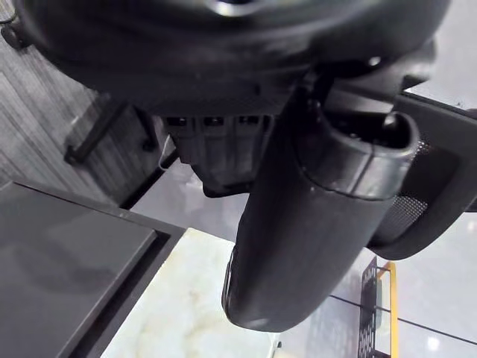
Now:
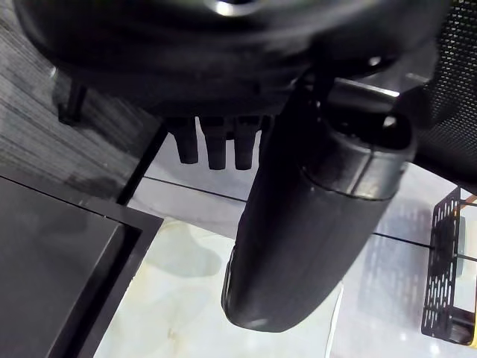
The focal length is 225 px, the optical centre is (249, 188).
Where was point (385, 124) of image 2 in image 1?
on the gripper
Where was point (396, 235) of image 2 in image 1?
[336, 294]
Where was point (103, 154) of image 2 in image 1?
[89, 194]
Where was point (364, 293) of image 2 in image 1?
[309, 345]
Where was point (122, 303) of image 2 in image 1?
[157, 275]
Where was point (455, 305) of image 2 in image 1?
[376, 348]
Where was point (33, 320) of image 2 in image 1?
[78, 288]
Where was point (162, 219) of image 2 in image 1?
[185, 229]
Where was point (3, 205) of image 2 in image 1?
[42, 212]
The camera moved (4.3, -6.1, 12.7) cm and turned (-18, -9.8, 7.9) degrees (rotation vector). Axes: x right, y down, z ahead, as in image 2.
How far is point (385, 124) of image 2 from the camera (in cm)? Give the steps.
In image 1: it moves with the camera, so can't triangulate
Depth: about 5.1 cm
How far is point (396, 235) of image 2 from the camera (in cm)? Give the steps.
In image 1: (336, 294)
Lens distortion: small
With the camera's turn undone = (336, 294) rotated by (18, 9.8, -7.9) degrees = (383, 207)
Disparity in y = 207 - 235 = -28 px
Pixels from centre = 207 - 188 = 19 px
Depth = (focal length * move down - pixels from centre * move ahead) / disparity = (225 * (-6.1) - 19 * 12.7) / (-28) = (-1372.5 - 241.3) / (-28) = -1613.8 / (-28) = 57.6 cm
